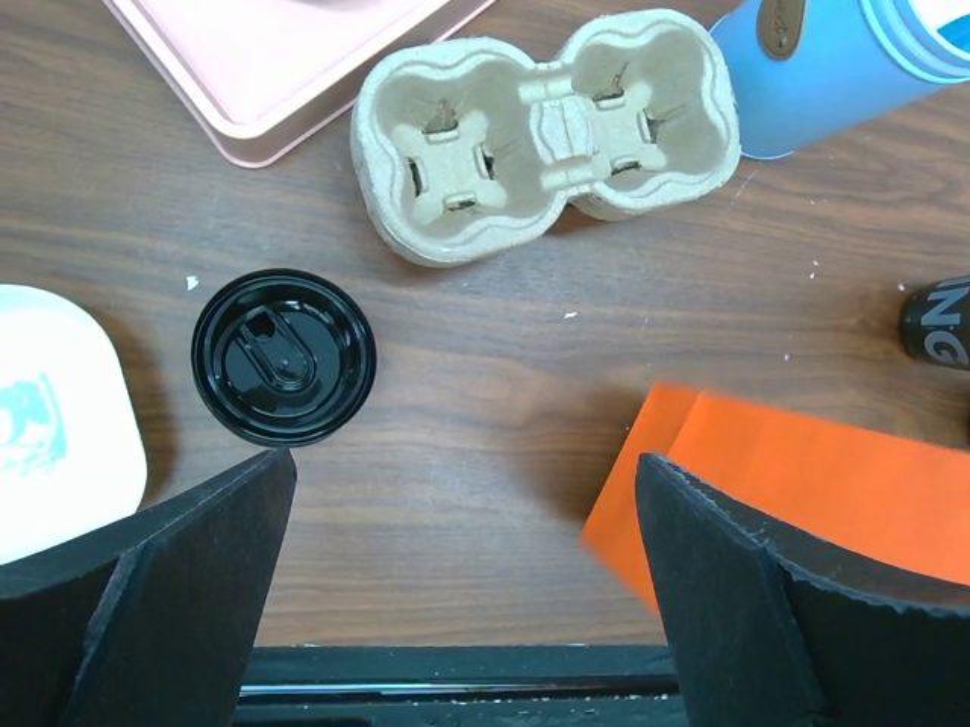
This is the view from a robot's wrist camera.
[request] Without any mirroring error, which side of the gripper does the black lid show up on in the camera image, left or right?
[reply] left
[request] An instruction says 'move ___ from the cup to reach the black lid' in the camera's view. Which word would make it wrong, left or right?
[reply] right
[request] If the cup were dragged vertically to the bottom of the photo, would the bottom-right quarter contain it?
[reply] yes
